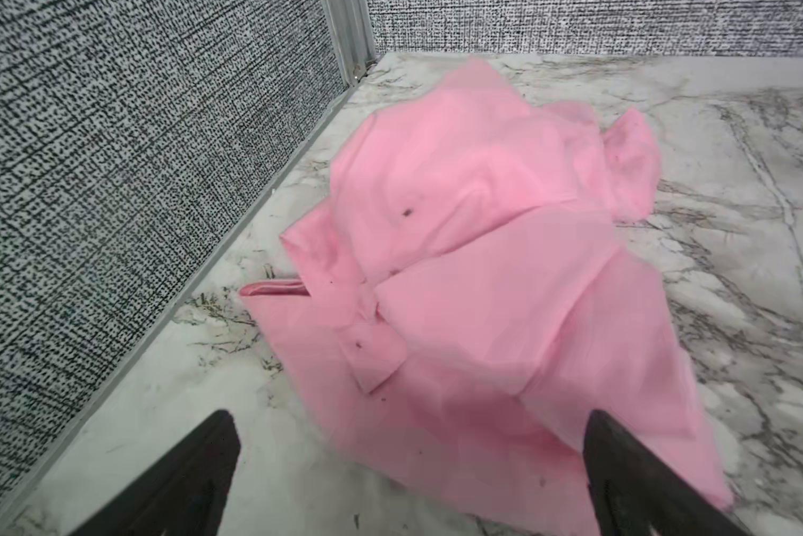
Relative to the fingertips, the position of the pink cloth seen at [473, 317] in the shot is higher.
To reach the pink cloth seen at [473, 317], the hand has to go right.
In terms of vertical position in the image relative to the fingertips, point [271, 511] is further down.
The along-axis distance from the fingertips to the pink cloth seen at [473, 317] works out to 4 cm.
